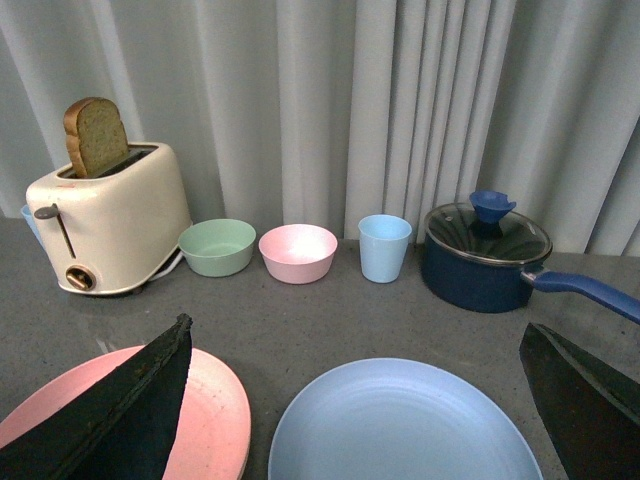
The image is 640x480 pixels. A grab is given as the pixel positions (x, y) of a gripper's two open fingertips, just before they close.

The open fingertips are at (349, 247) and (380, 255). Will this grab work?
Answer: No

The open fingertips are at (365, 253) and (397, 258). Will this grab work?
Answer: No

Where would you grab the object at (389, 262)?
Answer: [[351, 252], [412, 259]]

